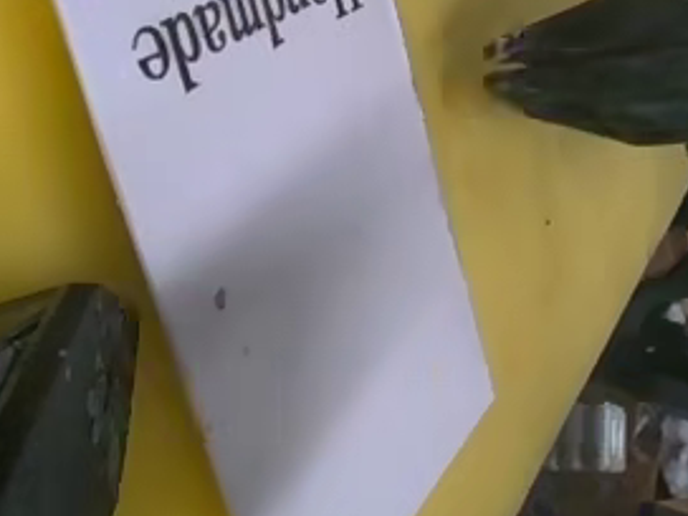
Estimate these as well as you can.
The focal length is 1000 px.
What's the camera's distance to the spot at (534, 244) (cm)? A rough figure will do.

approximately 22 cm

Length of the straight line joining the spot at (641, 39) and the spot at (180, 16) (cm)? A rough figure will do.

approximately 10 cm

Farther one, the spot at (656, 122) or the spot at (522, 322)?

the spot at (522, 322)

How far does the spot at (534, 244) sit from the spot at (362, 110) (cm)? A rough figure will do.

approximately 9 cm

Let me know the depth of the spot at (641, 39). I need it in cm. A rough figure will do.

approximately 18 cm

